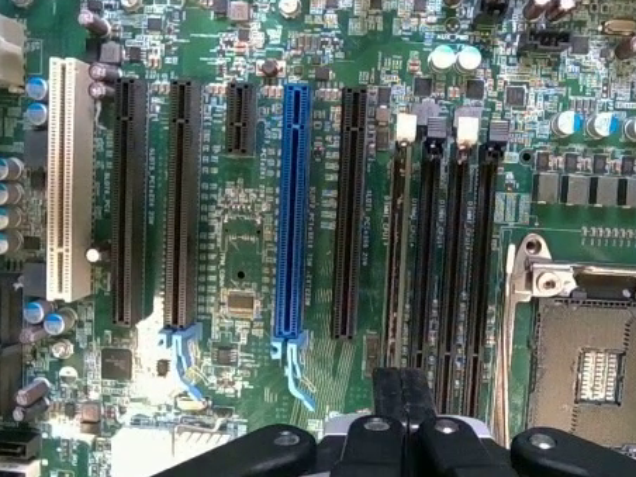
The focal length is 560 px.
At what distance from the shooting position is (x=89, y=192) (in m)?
0.207

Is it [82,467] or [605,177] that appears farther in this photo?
[82,467]

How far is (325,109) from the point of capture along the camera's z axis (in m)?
0.200

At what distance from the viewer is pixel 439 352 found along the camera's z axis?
20.2cm

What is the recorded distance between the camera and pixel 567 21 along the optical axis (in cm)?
18.9

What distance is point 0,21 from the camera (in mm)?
194

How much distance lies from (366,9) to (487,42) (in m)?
0.045

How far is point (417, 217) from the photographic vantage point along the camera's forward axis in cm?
20.0

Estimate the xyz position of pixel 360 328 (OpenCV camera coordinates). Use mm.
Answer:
(16, 33, 207)

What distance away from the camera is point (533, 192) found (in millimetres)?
195

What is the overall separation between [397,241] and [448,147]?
38 mm

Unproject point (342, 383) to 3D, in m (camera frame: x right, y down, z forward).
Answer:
(0.009, 0.054, 0.209)

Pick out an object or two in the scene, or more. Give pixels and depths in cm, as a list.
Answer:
- motherboard (256, 38): 20.0 cm

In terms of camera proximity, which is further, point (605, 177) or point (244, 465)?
point (605, 177)

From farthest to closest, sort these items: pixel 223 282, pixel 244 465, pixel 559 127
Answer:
1. pixel 223 282
2. pixel 559 127
3. pixel 244 465

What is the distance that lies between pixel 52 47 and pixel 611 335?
231 mm

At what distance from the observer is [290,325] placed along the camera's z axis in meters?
0.201

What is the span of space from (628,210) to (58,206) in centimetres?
20.3
